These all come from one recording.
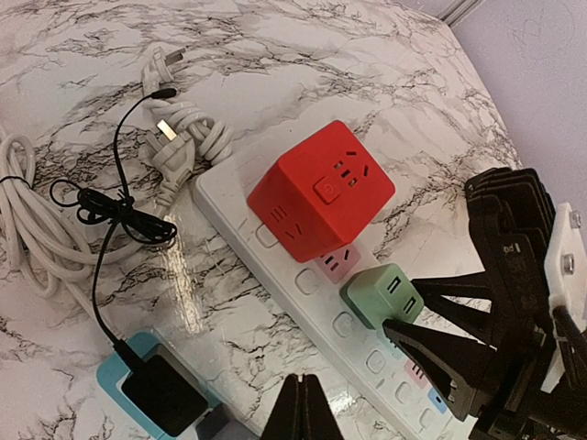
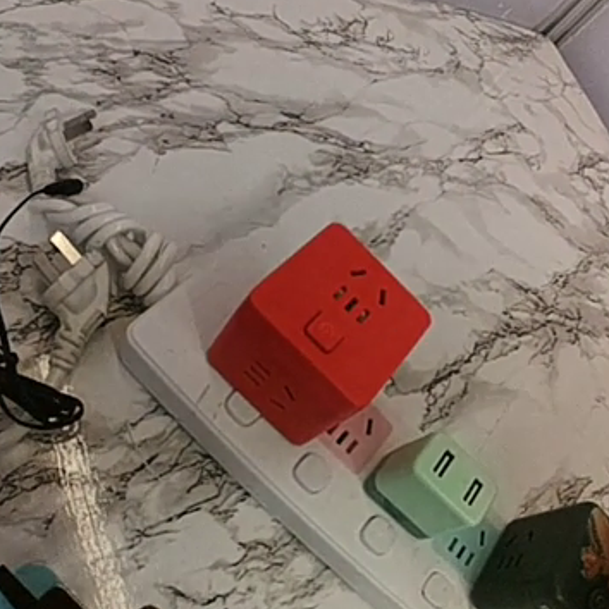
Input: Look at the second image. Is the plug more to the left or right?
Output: Left
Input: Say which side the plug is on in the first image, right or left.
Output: Left
